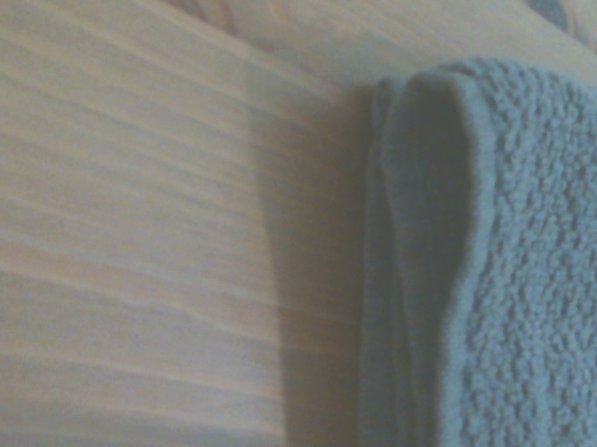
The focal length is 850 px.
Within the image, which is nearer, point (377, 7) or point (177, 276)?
point (177, 276)

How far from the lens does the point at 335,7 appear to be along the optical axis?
0.597 ft

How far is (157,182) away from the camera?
0.15m

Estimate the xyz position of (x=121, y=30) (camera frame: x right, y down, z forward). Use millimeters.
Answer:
(-31, -34, 147)

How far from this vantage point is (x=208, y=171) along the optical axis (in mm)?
156

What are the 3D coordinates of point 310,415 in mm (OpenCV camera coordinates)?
(2, 38, 166)

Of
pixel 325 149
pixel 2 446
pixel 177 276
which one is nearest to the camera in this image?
pixel 2 446

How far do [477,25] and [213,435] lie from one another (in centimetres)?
12.3

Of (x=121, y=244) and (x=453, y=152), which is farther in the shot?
(x=453, y=152)

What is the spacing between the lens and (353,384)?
0.17m

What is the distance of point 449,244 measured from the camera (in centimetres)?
16.4

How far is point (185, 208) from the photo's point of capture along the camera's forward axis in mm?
152

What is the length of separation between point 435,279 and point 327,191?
0.03 metres

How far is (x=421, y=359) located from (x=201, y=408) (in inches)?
1.67

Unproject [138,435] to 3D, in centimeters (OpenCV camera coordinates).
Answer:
(-2.6, 3.5, 14.2)

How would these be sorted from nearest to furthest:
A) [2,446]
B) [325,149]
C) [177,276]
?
[2,446] < [177,276] < [325,149]

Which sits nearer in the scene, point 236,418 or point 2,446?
point 2,446

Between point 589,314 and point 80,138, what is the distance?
0.12m

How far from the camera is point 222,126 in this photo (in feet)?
0.52

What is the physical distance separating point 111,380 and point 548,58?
0.505ft

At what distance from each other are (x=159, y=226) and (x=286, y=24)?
0.172ft

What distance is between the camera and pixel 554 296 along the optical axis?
0.598 ft

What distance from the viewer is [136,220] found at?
0.478 ft
